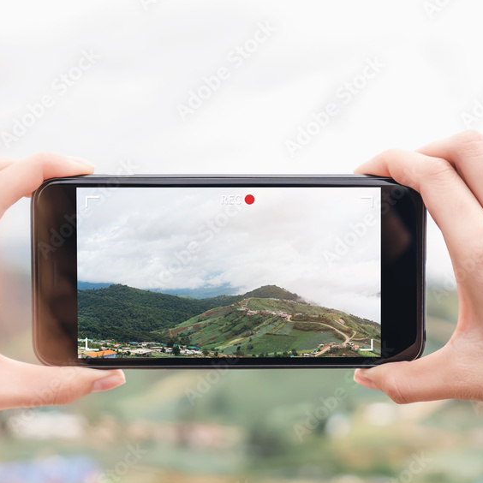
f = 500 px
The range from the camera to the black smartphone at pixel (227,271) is 18 centimetres.
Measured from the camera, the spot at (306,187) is 18 centimetres away.
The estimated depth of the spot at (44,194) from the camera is 17 centimetres.
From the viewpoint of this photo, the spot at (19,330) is 18 centimetres away.
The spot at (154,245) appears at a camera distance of 18 centimetres.
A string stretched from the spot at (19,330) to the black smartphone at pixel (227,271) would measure 8 centimetres.
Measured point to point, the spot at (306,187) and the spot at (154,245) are 6 centimetres apart.
